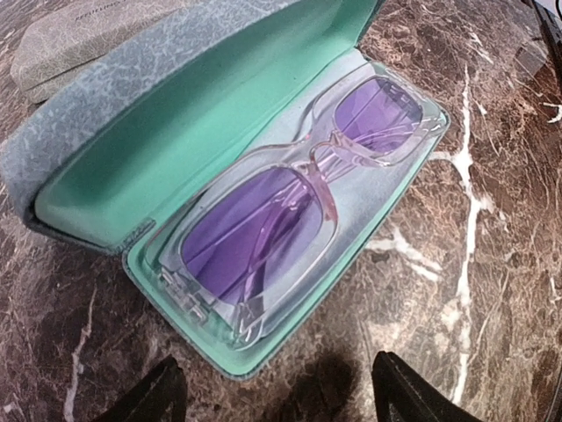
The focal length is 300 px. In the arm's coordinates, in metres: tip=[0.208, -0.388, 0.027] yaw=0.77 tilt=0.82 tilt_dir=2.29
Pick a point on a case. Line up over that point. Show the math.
Case: at (239, 47)
Spot straight below the gripper: (278, 367)
Offset right in the image ≈ -0.012 m
Offset up in the image ≈ 0.074 m
Image right, in the arm's axes = (cos(yaw), sin(yaw)) = (cos(0.77), sin(0.77)) = (0.718, 0.696)
Image up, in the arm's axes = (-sin(yaw), cos(yaw)) = (-0.696, 0.718)
Move = offset right × image right + offset up × image up = -0.012 × (0.718, 0.696) + 0.074 × (-0.696, 0.718) = (-0.060, 0.045) m
Goal = tip + move = (0.208, -0.388) + (-0.060, 0.045) = (0.148, -0.343) m
Length of the move = √((-0.060)² + 0.045²) = 0.075 m
Lined up before the move (within 0.02 m)? 0.075 ≥ 0.02, so no
